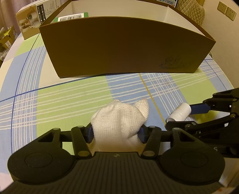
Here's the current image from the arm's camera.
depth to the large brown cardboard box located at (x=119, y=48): 166 mm.
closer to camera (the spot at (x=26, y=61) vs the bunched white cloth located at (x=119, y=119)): The bunched white cloth located at (x=119, y=119).
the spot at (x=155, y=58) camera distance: 194 mm.
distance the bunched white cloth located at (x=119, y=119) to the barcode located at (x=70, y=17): 159 mm.
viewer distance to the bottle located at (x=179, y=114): 156 mm.
